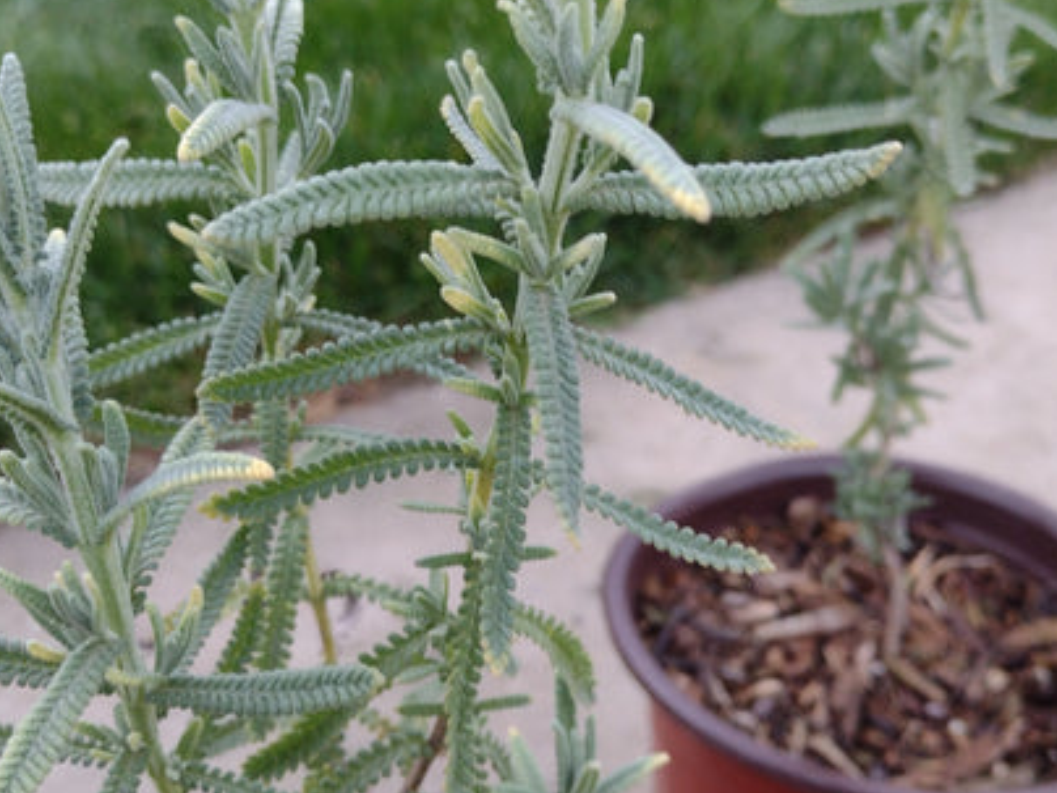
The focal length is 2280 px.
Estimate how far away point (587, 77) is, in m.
0.373
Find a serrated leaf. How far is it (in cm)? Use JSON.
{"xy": [754, 184], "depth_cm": 37.4}
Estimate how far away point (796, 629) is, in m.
0.605
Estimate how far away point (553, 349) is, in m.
0.379
